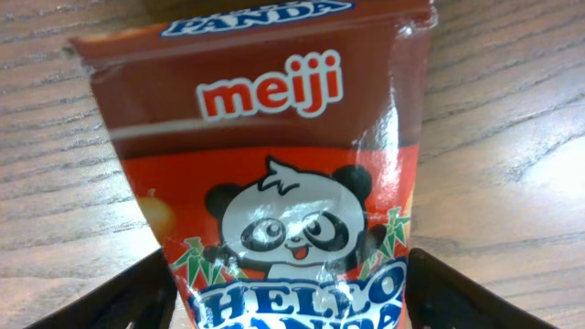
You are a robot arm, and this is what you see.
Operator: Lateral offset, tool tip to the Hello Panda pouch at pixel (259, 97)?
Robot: I need to move sideways to line up with the Hello Panda pouch, and the move is 0.5 centimeters left.
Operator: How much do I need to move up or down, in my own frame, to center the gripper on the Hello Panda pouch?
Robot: In the wrist view, the vertical jog that puts the tool tip in line with the Hello Panda pouch is 6.1 centimeters up.
